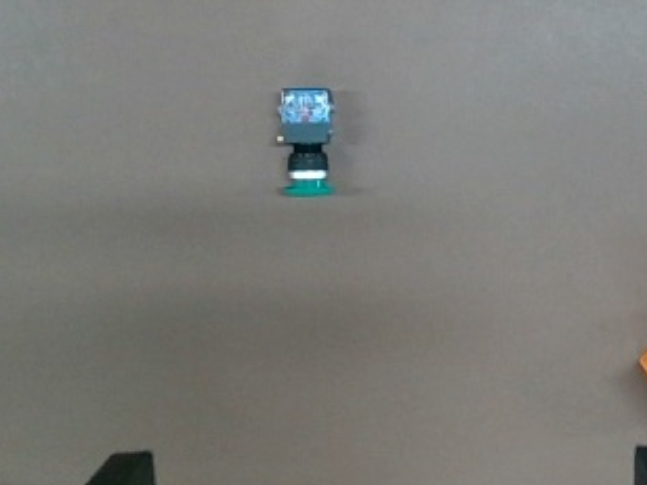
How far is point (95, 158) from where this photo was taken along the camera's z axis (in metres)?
0.65

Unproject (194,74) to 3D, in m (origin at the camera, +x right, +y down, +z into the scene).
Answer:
(-0.095, -0.127, 0.622)

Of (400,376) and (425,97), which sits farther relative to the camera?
(400,376)

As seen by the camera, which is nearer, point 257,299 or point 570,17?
point 570,17

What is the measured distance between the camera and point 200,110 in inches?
24.67

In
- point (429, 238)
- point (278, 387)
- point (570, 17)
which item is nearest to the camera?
point (570, 17)

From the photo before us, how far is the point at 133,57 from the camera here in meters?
0.63

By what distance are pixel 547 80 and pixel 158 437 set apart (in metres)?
0.41

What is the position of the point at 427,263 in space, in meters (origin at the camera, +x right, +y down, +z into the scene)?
(0.080, 0.016, 0.622)

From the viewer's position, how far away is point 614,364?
2.013 feet

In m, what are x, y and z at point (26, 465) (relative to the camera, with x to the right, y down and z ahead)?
(-0.231, 0.174, 0.704)

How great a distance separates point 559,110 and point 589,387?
217mm

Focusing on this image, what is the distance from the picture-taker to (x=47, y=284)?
0.67m

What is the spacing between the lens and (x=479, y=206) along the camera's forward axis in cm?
60.7

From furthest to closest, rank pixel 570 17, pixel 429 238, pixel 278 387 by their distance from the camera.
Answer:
pixel 278 387 > pixel 429 238 > pixel 570 17

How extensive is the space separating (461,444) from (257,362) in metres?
0.17

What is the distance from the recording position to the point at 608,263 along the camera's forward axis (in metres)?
0.60

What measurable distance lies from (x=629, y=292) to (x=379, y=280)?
0.19 meters

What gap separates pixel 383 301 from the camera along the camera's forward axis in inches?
24.90

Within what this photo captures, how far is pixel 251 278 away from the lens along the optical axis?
25.41 inches

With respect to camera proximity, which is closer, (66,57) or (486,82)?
(486,82)

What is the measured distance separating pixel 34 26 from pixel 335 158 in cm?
24.6

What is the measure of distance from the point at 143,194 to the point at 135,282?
0.07 meters
